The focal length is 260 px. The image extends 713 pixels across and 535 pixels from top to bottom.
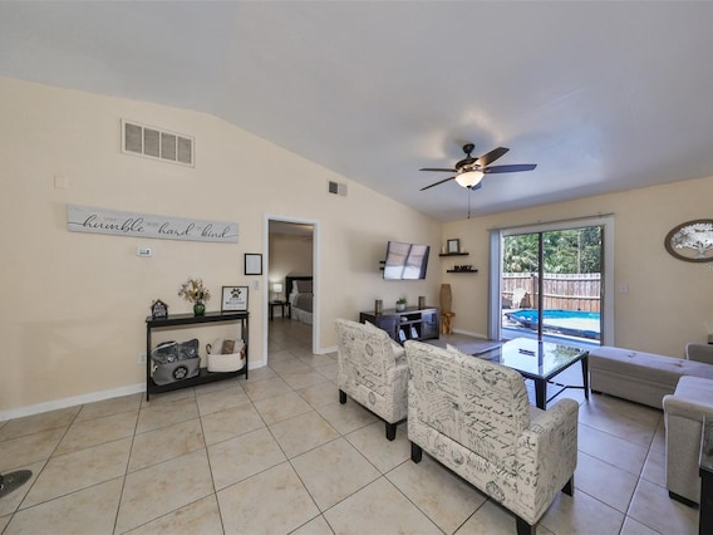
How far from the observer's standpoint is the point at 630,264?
12.9 ft

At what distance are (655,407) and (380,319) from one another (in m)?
3.09

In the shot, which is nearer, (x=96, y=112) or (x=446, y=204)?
(x=96, y=112)

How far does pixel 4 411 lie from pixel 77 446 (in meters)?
1.08

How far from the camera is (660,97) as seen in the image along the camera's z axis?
2230mm

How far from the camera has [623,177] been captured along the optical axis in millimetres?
3578

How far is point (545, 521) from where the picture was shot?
1487 mm

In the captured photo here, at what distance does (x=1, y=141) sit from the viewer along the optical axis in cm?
223

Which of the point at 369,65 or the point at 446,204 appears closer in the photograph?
the point at 369,65

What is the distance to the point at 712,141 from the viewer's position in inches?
107

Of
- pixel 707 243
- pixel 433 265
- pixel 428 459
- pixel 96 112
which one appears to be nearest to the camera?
pixel 428 459

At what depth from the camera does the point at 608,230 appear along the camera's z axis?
162 inches

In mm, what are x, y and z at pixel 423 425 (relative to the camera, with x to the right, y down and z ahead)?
(448, 1074, 1811)

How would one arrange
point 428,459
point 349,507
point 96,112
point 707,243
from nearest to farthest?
point 349,507, point 428,459, point 96,112, point 707,243

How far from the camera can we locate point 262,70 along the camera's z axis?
245cm

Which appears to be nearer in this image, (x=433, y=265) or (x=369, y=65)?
(x=369, y=65)

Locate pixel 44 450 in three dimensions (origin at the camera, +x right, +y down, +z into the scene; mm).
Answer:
(-2366, 1381, 1883)

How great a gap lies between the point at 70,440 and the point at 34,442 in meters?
0.25

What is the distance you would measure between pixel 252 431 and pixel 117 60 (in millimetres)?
3497

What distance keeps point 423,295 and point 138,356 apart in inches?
196

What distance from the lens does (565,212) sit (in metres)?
4.49

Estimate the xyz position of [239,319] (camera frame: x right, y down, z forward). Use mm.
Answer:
(-1563, 687, 3394)

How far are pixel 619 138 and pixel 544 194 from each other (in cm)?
148
